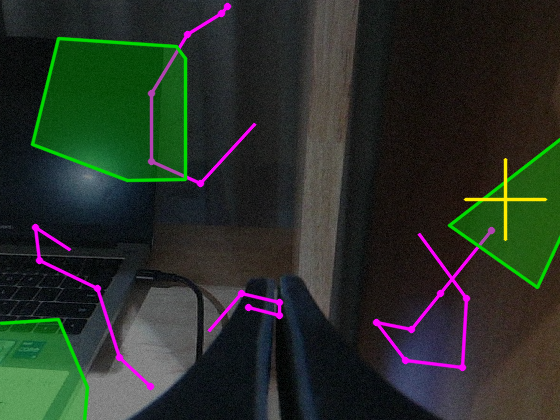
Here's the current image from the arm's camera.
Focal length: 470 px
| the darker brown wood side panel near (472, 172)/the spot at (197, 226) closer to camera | The darker brown wood side panel near (472, 172) |
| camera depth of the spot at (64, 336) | 373 millimeters |
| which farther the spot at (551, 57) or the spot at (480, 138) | The spot at (480, 138) |
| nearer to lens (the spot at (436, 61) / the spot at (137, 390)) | The spot at (137, 390) |
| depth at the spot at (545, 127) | 293 millimeters |
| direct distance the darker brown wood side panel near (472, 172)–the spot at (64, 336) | 352 millimeters |
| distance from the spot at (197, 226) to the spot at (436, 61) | 332 millimeters |
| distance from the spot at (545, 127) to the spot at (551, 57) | 43 millimeters |
